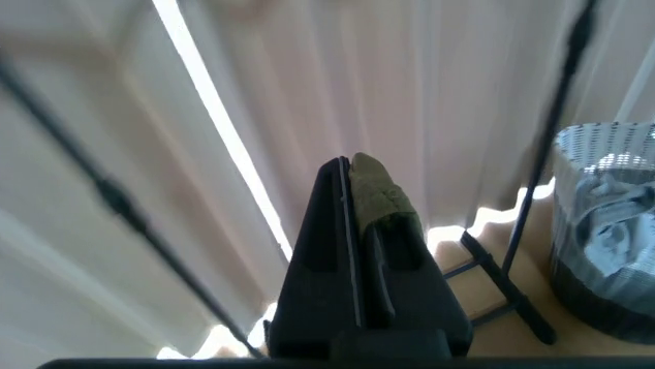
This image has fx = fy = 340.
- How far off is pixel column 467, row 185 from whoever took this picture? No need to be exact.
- 1.03m
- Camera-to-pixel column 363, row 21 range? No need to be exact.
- 0.62m
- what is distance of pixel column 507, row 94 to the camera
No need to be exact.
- 0.86m
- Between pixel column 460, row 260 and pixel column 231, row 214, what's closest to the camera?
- pixel column 231, row 214
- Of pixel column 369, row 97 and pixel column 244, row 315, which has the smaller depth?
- pixel column 369, row 97
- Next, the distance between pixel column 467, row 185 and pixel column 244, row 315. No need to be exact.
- 0.80m
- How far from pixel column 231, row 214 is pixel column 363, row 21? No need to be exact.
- 0.50m
